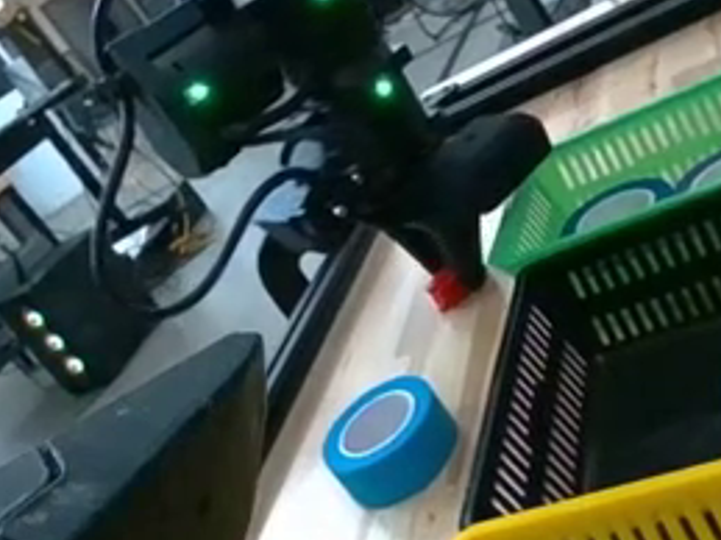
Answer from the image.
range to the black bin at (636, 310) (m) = 0.398
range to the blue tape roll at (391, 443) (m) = 0.405
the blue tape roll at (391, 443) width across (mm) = 56
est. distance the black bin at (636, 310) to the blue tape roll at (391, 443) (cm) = 12.4
